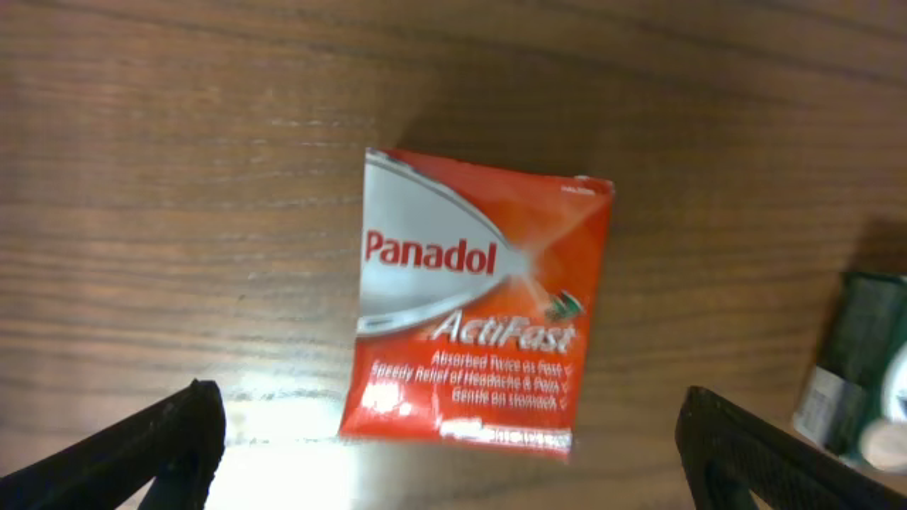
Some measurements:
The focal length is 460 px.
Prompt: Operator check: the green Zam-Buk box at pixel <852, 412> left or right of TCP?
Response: I'd say right.

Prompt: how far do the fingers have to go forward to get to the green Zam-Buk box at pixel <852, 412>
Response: Close to 4.3 cm.

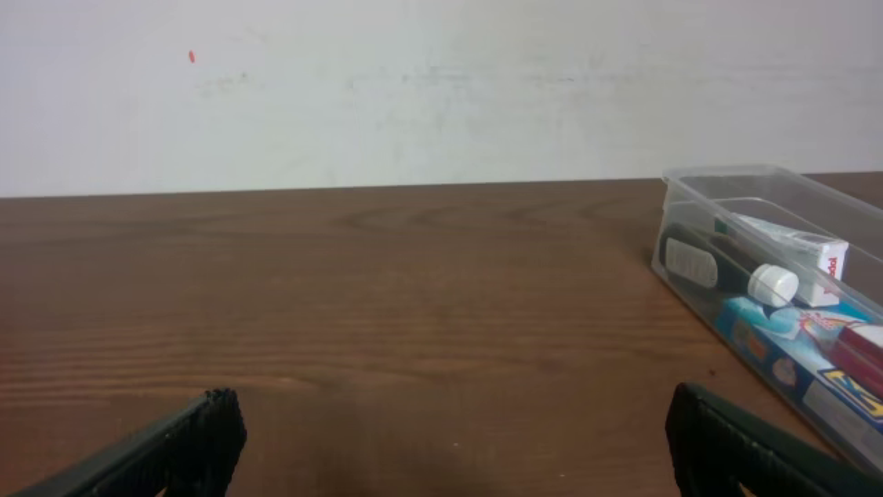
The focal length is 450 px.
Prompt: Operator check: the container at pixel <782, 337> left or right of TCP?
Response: I'd say right.

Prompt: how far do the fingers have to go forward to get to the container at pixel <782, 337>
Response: Close to 18.5 cm.

